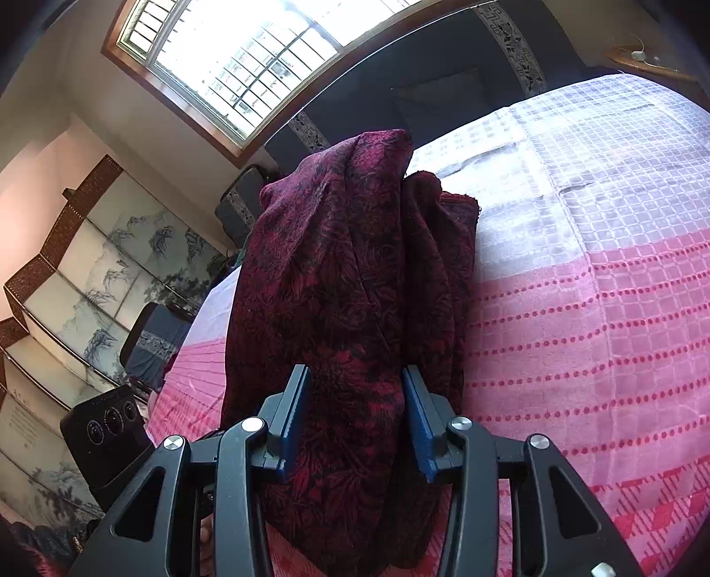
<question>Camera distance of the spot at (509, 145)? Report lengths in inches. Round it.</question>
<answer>about 9 inches</answer>
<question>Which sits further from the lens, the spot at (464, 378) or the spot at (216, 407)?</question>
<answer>the spot at (216, 407)</answer>
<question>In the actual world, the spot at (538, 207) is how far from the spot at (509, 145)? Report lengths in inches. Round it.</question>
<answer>about 5 inches</answer>
